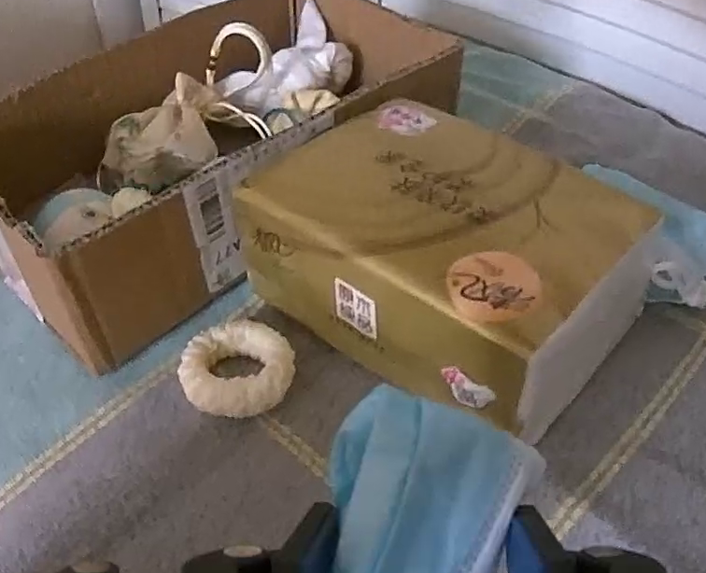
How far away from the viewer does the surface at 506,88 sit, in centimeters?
41.2 centimeters
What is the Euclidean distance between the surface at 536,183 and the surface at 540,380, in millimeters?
80 millimeters
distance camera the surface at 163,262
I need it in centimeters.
26.2 centimeters
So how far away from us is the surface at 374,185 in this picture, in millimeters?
249 millimeters
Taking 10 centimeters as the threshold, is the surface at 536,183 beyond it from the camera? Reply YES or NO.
YES
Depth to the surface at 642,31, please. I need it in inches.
15.6 inches
